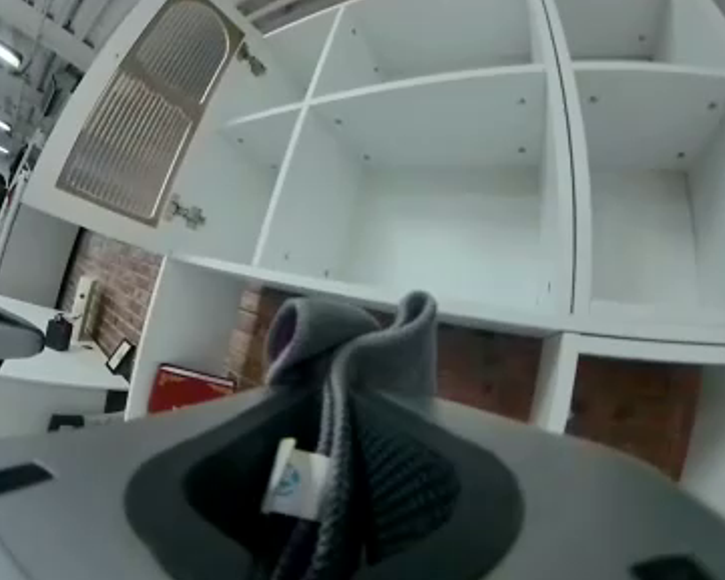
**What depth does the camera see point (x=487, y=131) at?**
approximately 45.3 centimetres

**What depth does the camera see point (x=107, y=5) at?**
approximately 117.0 centimetres

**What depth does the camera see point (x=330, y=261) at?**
approximately 62.2 centimetres

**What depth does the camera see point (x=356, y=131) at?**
approximately 53.0 centimetres

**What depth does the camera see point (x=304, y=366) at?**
approximately 11.0 centimetres

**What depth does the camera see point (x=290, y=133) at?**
approximately 57.7 centimetres

